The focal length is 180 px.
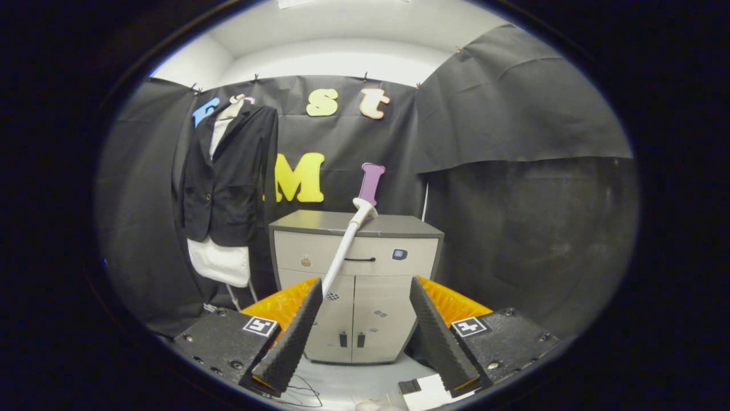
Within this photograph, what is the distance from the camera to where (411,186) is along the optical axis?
3.537 ft

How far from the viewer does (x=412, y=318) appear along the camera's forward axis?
0.578 meters

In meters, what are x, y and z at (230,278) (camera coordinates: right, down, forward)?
(-0.509, 0.291, 0.469)

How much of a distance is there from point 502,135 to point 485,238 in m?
0.432

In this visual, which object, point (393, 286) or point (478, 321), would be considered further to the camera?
point (393, 286)

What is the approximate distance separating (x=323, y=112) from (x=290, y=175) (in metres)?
0.488

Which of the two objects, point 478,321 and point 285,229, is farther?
point 285,229

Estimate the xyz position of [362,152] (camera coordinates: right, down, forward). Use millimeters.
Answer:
(-46, -378, 1044)

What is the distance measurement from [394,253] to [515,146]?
529 mm

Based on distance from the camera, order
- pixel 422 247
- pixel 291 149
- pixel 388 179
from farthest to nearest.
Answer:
pixel 388 179 → pixel 291 149 → pixel 422 247

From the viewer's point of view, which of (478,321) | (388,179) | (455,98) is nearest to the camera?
(478,321)

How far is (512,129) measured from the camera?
375mm

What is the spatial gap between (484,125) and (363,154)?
712 millimetres

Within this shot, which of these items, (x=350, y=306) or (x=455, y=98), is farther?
(x=455, y=98)

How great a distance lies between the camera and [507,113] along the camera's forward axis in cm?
37.4

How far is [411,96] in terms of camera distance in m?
1.021

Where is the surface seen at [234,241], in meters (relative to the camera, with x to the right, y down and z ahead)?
(-0.456, 0.126, 0.484)

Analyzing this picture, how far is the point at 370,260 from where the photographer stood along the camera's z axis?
509mm

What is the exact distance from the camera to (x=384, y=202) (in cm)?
111.6

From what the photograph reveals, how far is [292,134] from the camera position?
36.44 inches

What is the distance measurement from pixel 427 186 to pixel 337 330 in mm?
978

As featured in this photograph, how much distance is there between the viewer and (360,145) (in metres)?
1.034

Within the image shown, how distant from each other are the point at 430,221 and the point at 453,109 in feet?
2.323
